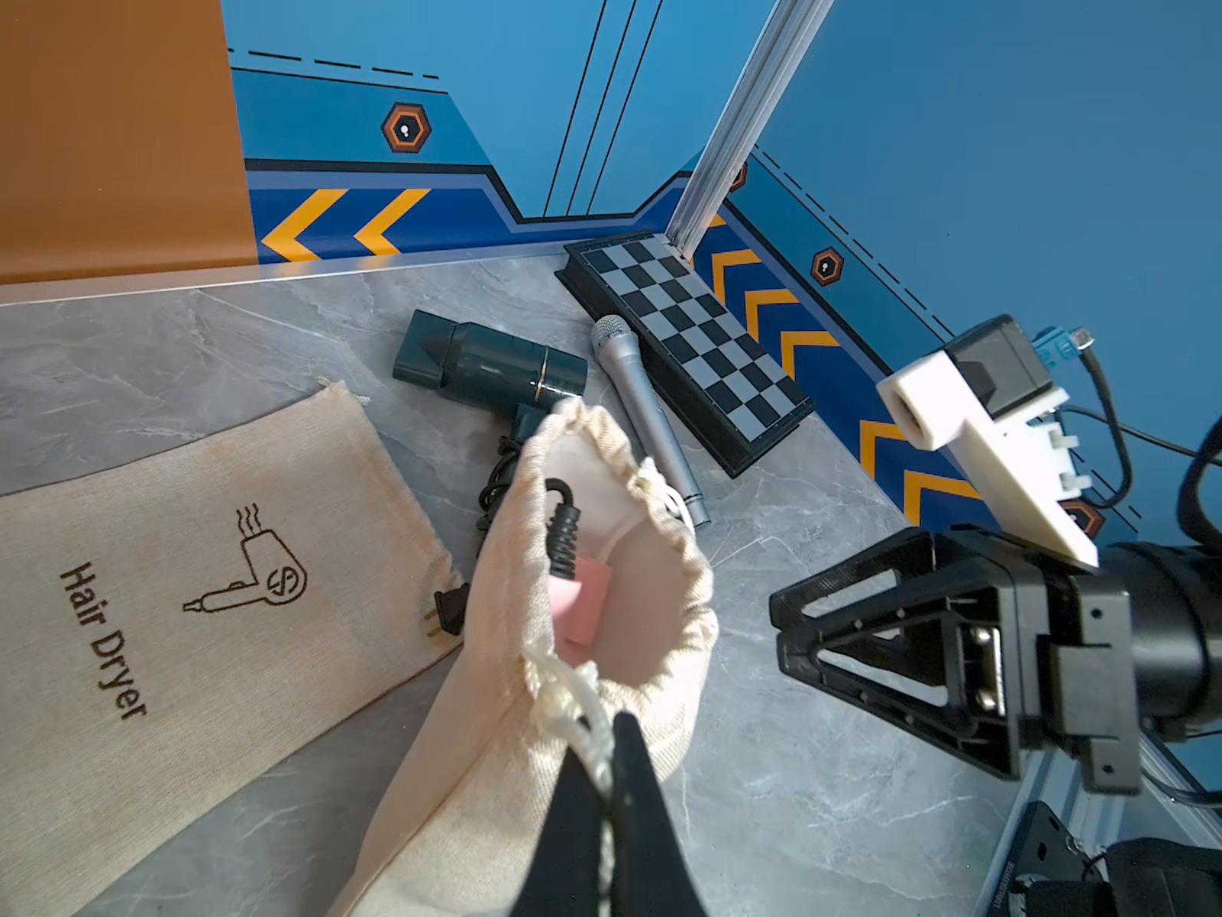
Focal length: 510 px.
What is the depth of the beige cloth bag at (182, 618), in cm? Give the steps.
True size ≈ 20.2 cm
Opposite edges: (134, 462), (235, 789)
Apparent size = sqrt((235 - 134)^2 + (789 - 462)^2) = 342 px
Depth = focal length * true size / apparent size = 510 * 20.2 / 342 = 30.1 cm
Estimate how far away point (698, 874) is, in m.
0.333
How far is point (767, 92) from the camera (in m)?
0.671
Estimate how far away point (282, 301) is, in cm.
45.3
